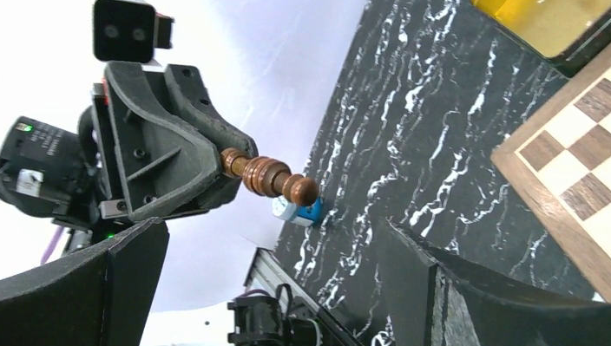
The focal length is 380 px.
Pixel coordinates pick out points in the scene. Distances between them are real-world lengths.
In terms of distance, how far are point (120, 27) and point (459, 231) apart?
0.390m

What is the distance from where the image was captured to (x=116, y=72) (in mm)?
225

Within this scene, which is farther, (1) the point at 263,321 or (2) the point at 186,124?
(1) the point at 263,321

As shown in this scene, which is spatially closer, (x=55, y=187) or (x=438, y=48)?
(x=55, y=187)

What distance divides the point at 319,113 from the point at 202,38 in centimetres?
28.7

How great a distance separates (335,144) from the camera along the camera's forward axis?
29.05 inches

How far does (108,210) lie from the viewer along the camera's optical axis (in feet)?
0.705

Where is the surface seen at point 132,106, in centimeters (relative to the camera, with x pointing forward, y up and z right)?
(20.9, 3.8, -9.8)

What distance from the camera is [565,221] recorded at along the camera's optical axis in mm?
321

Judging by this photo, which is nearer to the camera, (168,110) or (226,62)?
(168,110)

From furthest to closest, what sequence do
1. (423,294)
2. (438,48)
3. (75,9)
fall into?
(75,9) > (438,48) > (423,294)

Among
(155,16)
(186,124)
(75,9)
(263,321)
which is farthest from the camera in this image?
(75,9)

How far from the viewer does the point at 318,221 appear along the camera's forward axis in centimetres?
69.6

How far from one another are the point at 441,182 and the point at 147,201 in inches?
14.74

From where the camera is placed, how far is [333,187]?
69.2 centimetres

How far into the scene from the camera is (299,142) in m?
0.861

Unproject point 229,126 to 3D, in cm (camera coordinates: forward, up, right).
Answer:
(20.1, 2.5, -4.1)

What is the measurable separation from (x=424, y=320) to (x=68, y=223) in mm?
299

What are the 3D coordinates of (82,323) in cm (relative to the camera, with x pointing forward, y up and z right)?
(8.4, -3.5, -5.2)

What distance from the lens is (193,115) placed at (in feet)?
0.726

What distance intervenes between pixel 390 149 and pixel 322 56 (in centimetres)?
36.0

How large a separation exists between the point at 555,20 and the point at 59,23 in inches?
28.84

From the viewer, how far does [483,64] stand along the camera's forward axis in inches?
19.16
